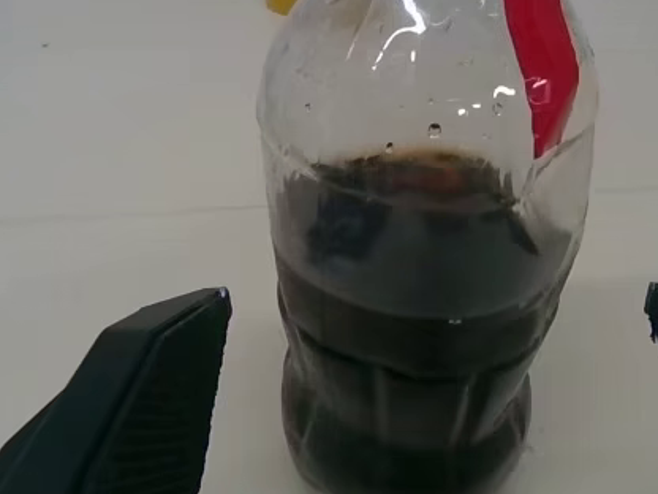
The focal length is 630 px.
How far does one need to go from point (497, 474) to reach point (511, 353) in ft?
0.13

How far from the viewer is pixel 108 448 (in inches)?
2.51

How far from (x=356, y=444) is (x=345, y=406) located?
0.033 ft

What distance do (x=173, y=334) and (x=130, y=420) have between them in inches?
0.58

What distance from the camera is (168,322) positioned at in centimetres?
8.3

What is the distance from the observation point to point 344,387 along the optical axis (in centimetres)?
12.3

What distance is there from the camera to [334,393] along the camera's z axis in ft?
0.42

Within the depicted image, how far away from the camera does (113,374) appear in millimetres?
72

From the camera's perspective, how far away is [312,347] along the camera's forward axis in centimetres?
12.2

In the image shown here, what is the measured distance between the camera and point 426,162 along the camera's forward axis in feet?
0.31

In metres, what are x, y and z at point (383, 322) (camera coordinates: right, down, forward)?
(0.009, 0.013, 0.106)

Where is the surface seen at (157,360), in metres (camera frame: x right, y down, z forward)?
(-0.020, 0.013, 0.076)

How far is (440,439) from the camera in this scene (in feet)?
0.41

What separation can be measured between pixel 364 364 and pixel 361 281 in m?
0.02

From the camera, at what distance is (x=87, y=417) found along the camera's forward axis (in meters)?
0.07

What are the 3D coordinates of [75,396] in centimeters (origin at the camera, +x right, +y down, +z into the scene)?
(-2.6, 1.6, 6.9)
